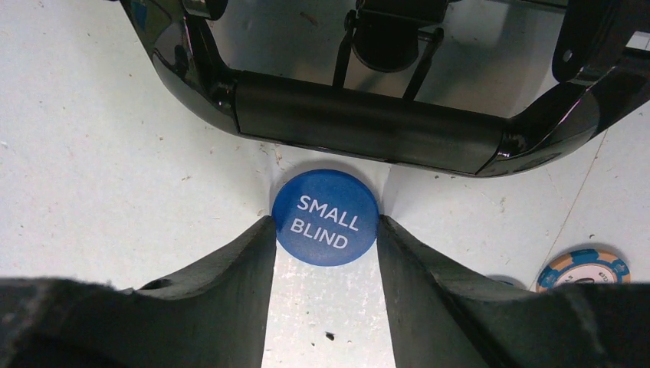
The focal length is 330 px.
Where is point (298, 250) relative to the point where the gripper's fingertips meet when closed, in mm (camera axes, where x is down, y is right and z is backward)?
(13, -13, -4)

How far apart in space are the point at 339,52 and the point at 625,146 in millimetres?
120

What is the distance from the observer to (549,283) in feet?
0.508

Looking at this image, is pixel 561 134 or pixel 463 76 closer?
pixel 561 134

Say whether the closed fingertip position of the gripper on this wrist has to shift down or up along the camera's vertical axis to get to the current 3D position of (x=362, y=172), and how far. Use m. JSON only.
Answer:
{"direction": "up", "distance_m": 0.023}

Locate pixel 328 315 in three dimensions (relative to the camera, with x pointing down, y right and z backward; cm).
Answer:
(7.0, 0.0, -17.6)

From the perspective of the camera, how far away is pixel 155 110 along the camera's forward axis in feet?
0.445

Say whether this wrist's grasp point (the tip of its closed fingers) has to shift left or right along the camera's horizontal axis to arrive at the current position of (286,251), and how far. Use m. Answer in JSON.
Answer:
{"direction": "left", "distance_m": 0.020}

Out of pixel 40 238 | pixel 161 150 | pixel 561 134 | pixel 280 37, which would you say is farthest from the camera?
pixel 40 238

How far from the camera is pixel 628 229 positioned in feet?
0.473

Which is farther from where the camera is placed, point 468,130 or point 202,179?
point 202,179

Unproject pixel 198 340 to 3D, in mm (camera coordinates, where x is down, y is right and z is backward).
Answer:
(29, -24, -62)

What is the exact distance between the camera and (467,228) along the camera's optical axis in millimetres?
149

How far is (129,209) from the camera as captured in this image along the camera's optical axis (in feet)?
0.513

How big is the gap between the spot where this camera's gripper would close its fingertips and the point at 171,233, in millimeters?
77

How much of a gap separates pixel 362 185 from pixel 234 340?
0.080 metres

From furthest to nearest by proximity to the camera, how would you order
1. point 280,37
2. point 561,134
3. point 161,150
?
point 161,150
point 280,37
point 561,134

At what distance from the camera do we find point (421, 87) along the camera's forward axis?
12.5cm

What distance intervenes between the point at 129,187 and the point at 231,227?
5.0cm

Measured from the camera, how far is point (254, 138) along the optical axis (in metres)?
0.123

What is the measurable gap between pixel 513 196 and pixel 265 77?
4.45 inches

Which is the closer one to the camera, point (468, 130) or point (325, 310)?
point (468, 130)

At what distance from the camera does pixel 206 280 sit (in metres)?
0.078

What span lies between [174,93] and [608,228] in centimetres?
18.6

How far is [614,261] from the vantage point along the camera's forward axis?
148mm

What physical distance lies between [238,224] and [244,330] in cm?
6.8

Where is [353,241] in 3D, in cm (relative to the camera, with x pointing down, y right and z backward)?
(2.6, 1.2, -15.0)
